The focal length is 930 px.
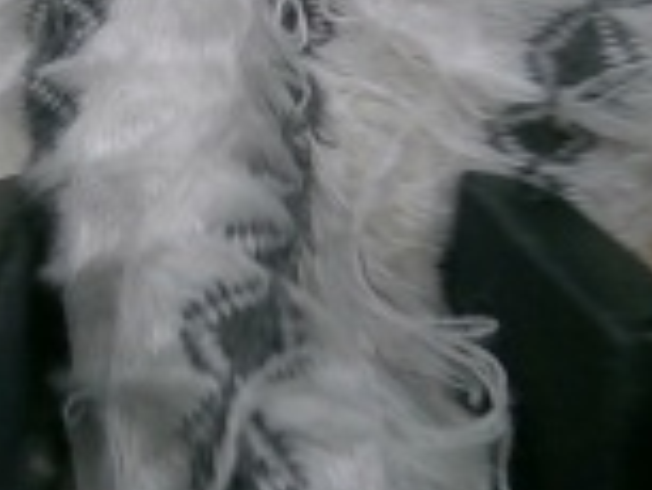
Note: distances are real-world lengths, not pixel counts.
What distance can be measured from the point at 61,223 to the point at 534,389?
45mm

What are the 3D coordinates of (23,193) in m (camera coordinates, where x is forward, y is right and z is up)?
(0.087, -0.029, 0.005)

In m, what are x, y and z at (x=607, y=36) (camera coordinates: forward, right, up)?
(0.101, 0.029, 0.022)

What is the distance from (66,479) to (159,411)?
0.46 inches

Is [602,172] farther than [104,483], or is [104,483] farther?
[602,172]

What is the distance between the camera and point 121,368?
0.258ft

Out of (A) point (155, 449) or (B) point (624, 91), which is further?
(B) point (624, 91)

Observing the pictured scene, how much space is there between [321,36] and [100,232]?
32 mm

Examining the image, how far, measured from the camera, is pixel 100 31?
91mm

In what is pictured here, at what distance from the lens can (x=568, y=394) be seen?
79 millimetres

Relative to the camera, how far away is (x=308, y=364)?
84 millimetres

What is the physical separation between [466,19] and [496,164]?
0.02m

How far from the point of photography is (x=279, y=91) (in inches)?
3.69

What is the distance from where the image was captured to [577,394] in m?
0.08

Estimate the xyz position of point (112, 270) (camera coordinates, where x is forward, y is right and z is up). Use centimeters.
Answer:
(8.3, -2.0, -0.2)

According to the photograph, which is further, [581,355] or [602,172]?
[602,172]

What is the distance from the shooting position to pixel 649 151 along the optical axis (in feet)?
0.34

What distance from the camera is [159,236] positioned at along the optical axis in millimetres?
84

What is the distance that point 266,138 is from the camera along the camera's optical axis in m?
0.09

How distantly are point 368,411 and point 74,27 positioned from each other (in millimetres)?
47
